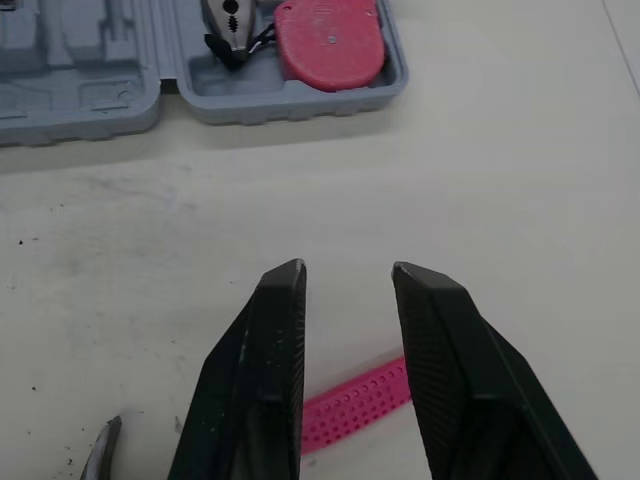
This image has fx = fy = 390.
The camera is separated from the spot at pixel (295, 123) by 8 in.
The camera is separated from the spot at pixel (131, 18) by 7 in.
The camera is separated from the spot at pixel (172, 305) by 7 in.
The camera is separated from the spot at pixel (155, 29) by 7 in.
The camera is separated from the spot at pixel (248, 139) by 8 in.
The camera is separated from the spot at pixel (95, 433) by 6 in.
